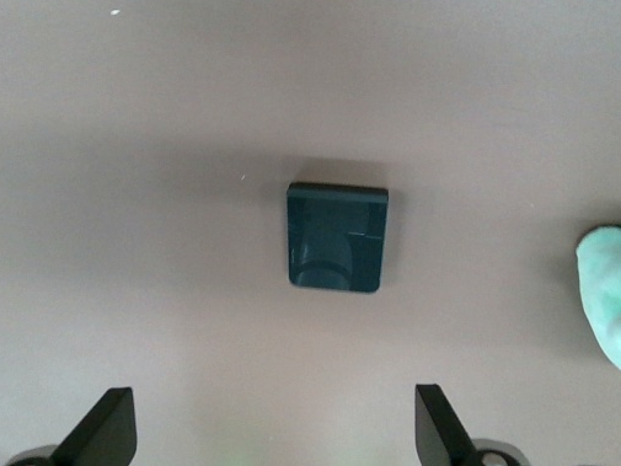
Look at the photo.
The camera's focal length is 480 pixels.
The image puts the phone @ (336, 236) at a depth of 34.1cm.
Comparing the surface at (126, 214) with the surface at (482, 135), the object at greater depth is the surface at (126, 214).
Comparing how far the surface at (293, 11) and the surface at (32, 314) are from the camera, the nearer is the surface at (293, 11).
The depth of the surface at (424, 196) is 33.0cm.
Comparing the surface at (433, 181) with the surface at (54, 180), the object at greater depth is the surface at (54, 180).
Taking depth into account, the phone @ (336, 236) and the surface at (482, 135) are 11.8cm apart.
